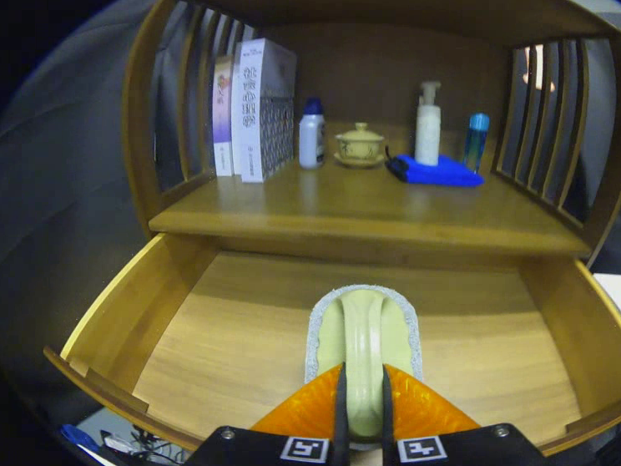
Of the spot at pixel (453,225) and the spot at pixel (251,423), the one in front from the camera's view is the spot at pixel (251,423).
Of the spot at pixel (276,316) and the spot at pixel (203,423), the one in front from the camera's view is the spot at pixel (203,423).
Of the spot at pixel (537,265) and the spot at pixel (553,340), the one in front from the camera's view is the spot at pixel (553,340).
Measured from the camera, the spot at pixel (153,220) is 28.5 centimetres away.
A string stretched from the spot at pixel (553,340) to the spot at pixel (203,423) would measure 40.7 centimetres.
